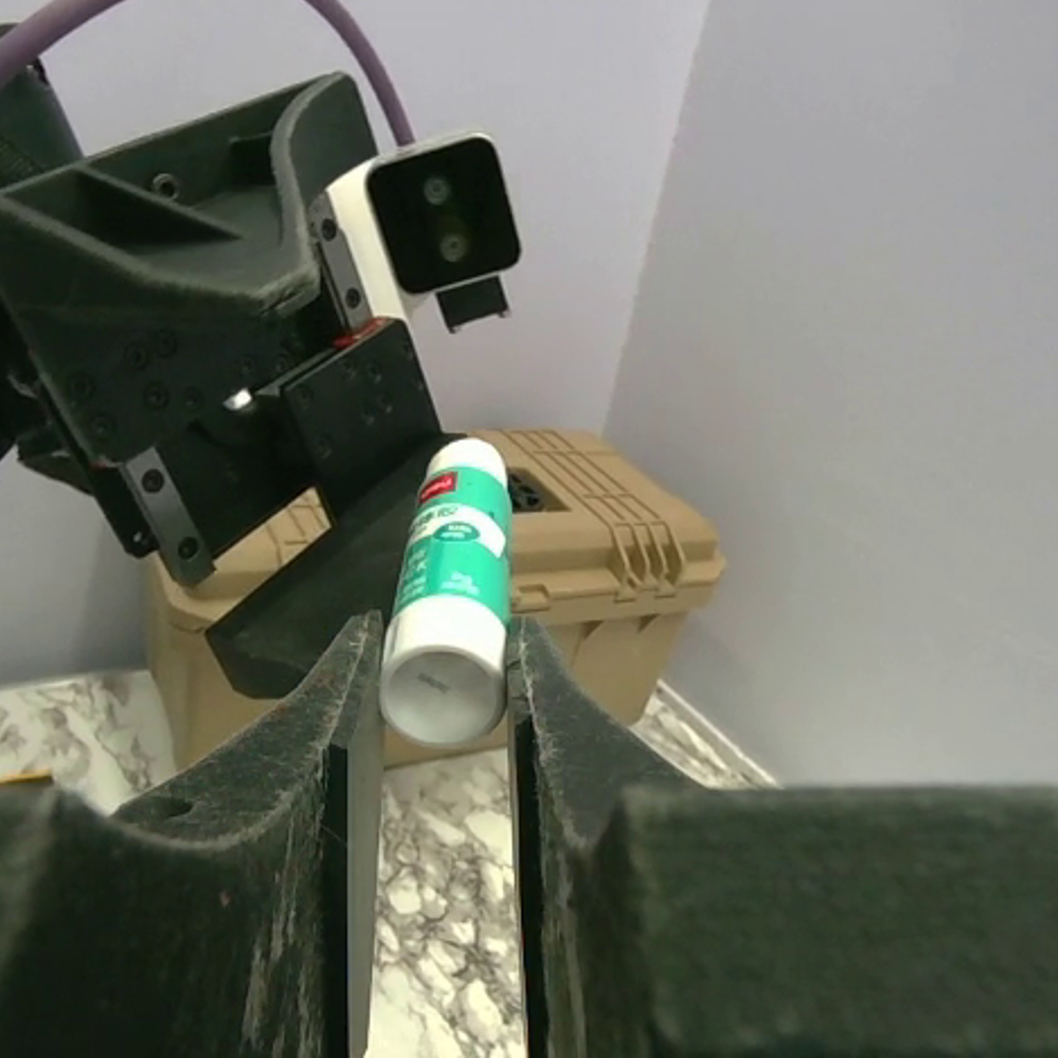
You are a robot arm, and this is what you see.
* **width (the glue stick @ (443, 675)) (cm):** 1.7
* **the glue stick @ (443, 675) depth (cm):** 12.6
